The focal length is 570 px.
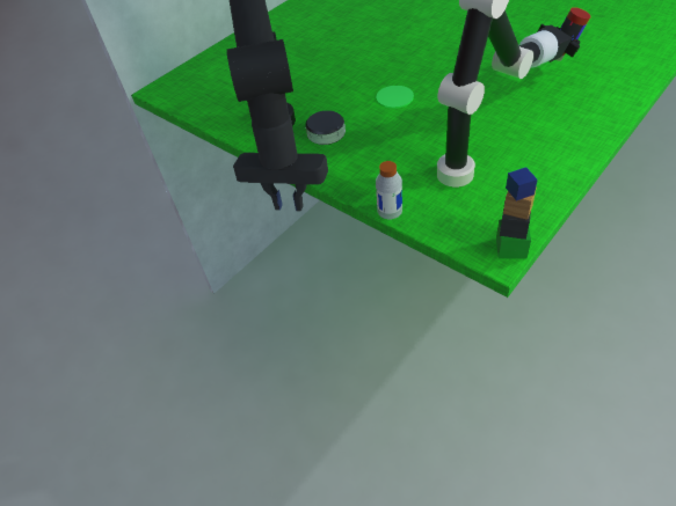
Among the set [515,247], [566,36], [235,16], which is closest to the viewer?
[235,16]

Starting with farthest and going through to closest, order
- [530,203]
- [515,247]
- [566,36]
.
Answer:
[566,36] → [515,247] → [530,203]

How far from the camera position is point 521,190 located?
86.7cm

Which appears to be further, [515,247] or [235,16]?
[515,247]

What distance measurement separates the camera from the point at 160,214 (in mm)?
2367

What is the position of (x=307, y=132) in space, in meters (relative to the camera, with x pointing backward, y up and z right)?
(-1.231, 0.261, -0.065)

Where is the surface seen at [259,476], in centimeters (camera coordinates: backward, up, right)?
(-161.3, -63.0, -22.2)

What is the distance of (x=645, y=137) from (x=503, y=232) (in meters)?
1.827

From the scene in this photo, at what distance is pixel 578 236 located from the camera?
81.33 inches

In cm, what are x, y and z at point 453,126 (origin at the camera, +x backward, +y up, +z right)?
(-101.6, 22.7, 20.8)

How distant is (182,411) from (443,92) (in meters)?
1.287

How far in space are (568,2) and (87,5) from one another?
1220 millimetres

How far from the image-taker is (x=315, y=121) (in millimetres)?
1235

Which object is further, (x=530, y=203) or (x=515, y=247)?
(x=515, y=247)

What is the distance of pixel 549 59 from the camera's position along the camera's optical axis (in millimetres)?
1168

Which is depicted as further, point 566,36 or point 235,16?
point 566,36

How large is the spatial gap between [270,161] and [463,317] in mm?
1250

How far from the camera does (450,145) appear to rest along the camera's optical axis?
1.052m

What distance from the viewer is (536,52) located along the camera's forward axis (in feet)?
3.706

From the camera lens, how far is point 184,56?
1517 mm

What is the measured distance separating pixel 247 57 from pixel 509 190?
0.448 meters

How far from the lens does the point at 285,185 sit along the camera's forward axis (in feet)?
6.919

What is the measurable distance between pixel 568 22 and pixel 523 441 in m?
1.098
